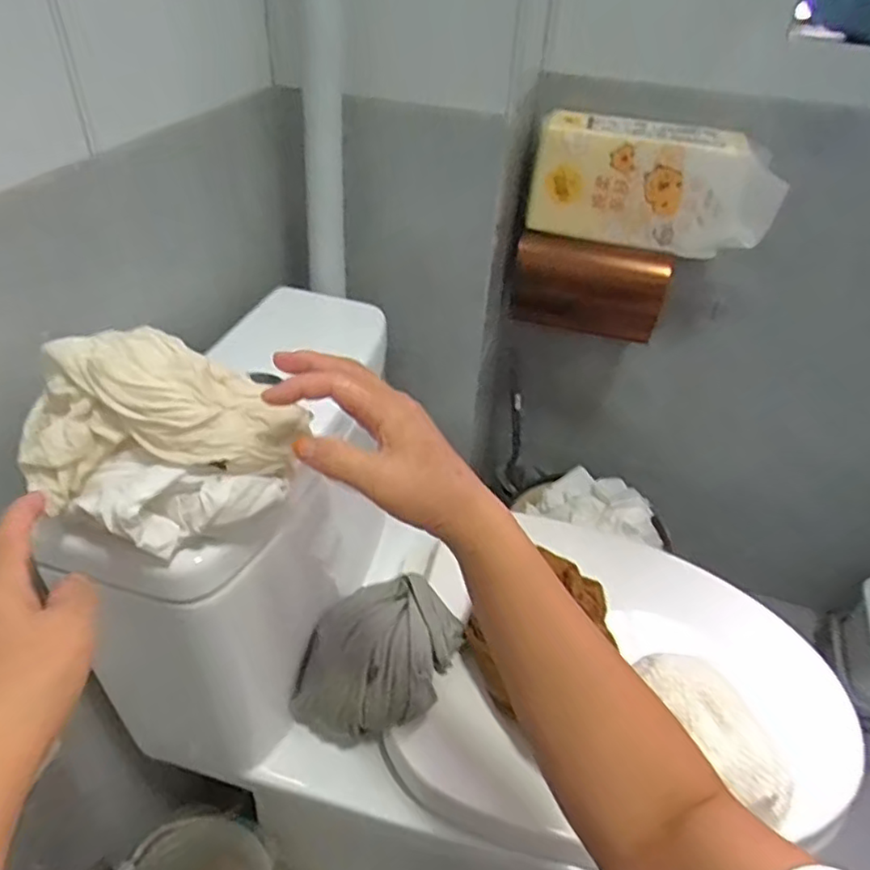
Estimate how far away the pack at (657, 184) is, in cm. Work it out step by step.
Endpoints: (534, 162), (783, 201)
Real span ~ 32.5 cm
Apparent span = sqrt((783 - 534)**2 + (201 - 162)**2) = 252 px
Focal length ~ 630 px
Depth = focal length * real span / apparent span = 630 * 32.5 / 252 = 81.2 cm
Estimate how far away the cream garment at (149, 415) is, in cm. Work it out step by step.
Endpoints: (18, 464), (309, 414)
Real span ~ 18.7 cm
Apparent span = sqrt((309 - 18)**2 + (464 - 414)**2) = 295 px
Depth = focal length * real span / apparent span = 630 * 18.7 / 295 = 39.9 cm
